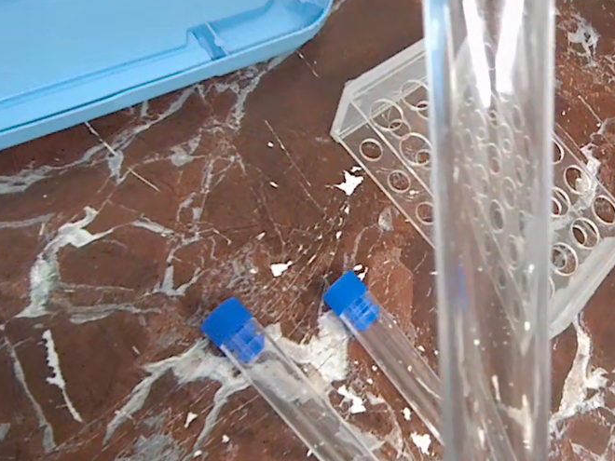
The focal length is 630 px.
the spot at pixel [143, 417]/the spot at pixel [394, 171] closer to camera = spot at pixel [143, 417]
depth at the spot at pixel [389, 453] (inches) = 10
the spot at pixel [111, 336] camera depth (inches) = 10
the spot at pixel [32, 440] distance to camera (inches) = 9
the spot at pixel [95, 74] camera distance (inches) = 11
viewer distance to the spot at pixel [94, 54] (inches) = 11
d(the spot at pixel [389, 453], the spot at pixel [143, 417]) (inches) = 3
